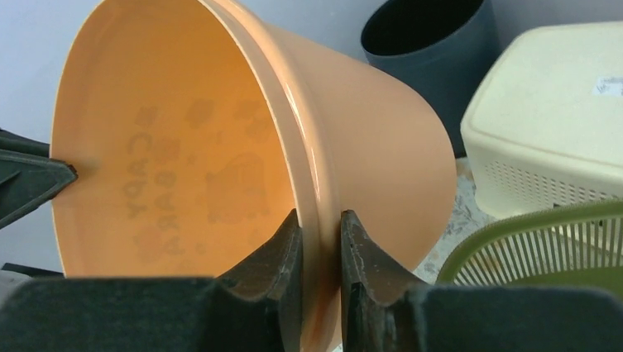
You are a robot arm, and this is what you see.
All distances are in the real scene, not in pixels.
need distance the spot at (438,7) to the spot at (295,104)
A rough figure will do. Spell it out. six hundred sixty-one millimetres
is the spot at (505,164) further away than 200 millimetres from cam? yep
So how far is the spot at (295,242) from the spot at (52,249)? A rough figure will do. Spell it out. seven hundred forty-seven millimetres
